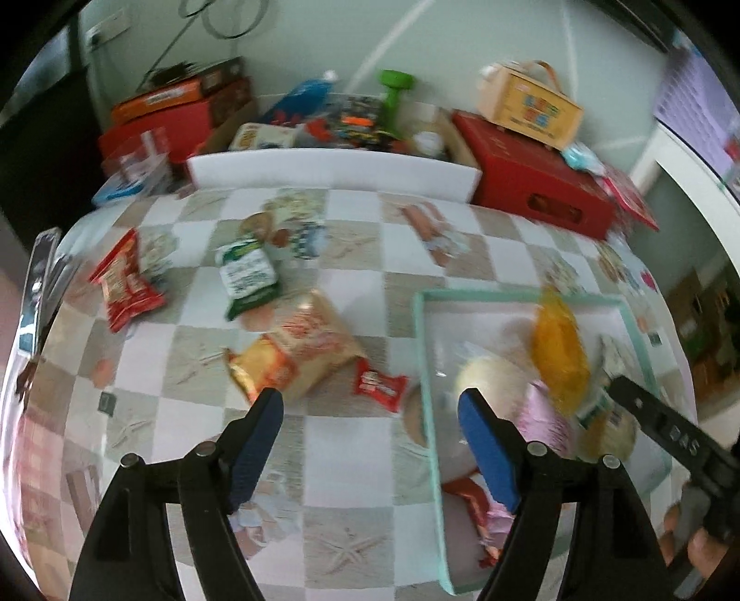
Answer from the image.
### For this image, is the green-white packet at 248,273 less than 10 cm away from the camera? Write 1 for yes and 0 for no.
0

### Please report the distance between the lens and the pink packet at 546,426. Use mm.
142 mm or so.

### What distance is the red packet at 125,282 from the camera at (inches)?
I'd estimate 7.0 in.

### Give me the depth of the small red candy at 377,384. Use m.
0.195 m or so.

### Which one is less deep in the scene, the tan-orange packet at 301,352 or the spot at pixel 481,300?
The tan-orange packet at 301,352 is closer.

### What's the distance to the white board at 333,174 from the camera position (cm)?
About 33.6 cm from the camera.

